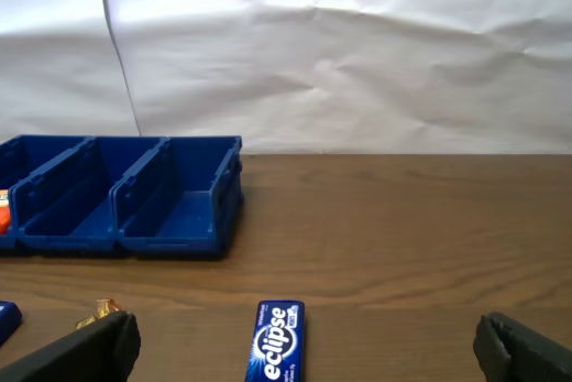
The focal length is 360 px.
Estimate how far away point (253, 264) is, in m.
0.375
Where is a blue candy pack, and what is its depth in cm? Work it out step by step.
Location: (275, 367)
Edges: (251, 347), (302, 349)
Apparent size = √((302 - 251)² + (349 - 347)²) = 51 px
Real size ≈ 3.7 cm
Depth = focal length × real size / apparent size = 360 × 3.7 / 51 = 26.1 cm
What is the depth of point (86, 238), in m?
0.358
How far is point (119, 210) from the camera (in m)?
0.347
